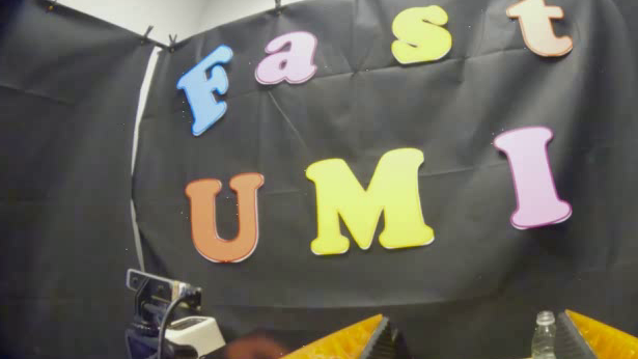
Which is closer: point (x=517, y=295), point (x=175, y=214)?
(1) point (x=517, y=295) (2) point (x=175, y=214)
1
How far back from the lens is point (x=483, y=75)?
(1) 273.7 cm (2) 184.4 cm (3) 124.2 cm (4) 83.7 cm
4
Point (x=178, y=203) or point (x=550, y=265): which one is nearer the camera?
(1) point (x=178, y=203) (2) point (x=550, y=265)
2
Let me know the depth of point (x=217, y=145).
(1) 191.9 cm (2) 115.5 cm
2
